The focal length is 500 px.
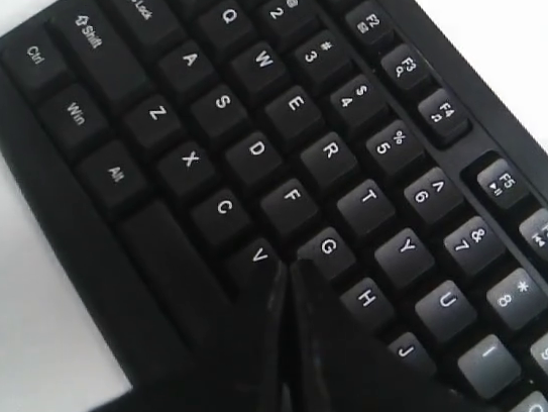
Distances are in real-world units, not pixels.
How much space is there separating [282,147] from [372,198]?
0.032 m

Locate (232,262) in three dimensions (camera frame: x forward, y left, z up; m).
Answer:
(0.151, 0.012, -0.017)

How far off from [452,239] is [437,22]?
8.5 centimetres

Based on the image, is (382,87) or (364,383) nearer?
(364,383)

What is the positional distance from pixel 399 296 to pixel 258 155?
0.060m

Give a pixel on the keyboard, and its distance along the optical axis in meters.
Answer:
(262, 152), 0.155 meters

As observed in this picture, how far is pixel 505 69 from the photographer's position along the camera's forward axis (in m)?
0.181

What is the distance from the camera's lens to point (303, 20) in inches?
6.37

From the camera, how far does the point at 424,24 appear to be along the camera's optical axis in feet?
0.535

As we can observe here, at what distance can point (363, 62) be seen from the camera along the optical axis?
0.162 metres

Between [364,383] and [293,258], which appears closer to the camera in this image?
[364,383]

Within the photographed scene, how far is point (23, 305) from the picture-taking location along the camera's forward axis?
166 millimetres

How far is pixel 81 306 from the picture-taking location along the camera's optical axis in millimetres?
166

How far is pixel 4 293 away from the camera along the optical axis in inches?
6.57

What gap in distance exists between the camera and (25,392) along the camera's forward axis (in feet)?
0.534

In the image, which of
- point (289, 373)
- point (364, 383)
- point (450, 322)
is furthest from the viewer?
point (450, 322)

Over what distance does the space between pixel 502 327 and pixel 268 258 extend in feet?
0.231

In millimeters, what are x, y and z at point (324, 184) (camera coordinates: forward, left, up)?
(153, -16, 7)
